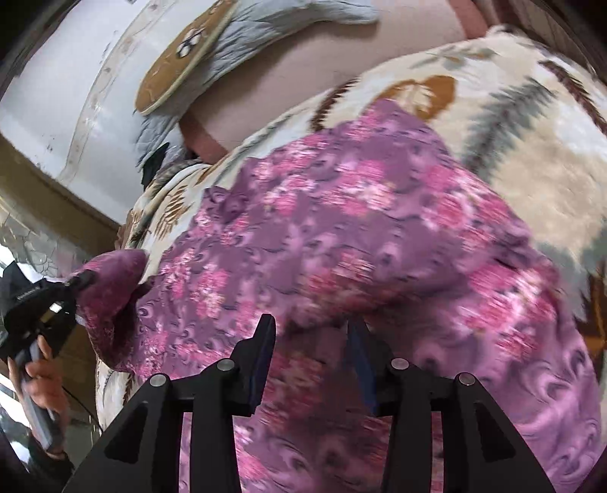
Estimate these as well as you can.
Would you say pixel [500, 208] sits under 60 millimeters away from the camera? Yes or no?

No.

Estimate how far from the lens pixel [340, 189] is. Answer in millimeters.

188 millimeters.

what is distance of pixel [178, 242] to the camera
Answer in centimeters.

31.0 centimeters.

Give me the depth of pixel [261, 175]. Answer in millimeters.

252 millimeters.

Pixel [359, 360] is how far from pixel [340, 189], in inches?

5.6 inches.

